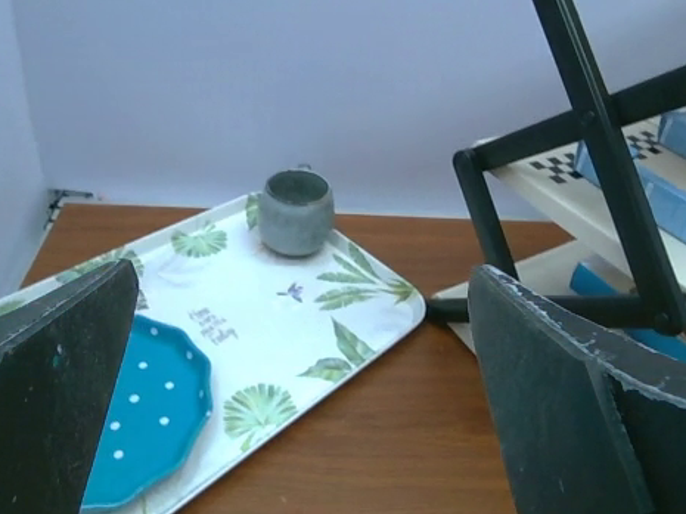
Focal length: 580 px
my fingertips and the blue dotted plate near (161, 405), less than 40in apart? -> yep
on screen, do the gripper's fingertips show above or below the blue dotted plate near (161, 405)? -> above
